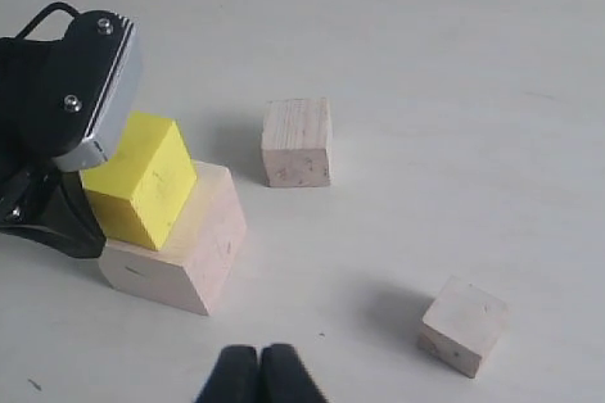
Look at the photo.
Operator: To shrink the gap between the yellow cube at (140, 189) and the smallest wood cube at (297, 125), which way in the picture should the yellow cube at (140, 189) be slid, left or right?
Robot: Right.
Operator: If this photo were cropped to just its right half, would most of the yellow cube at (140, 189) survive the crop?
Robot: No.
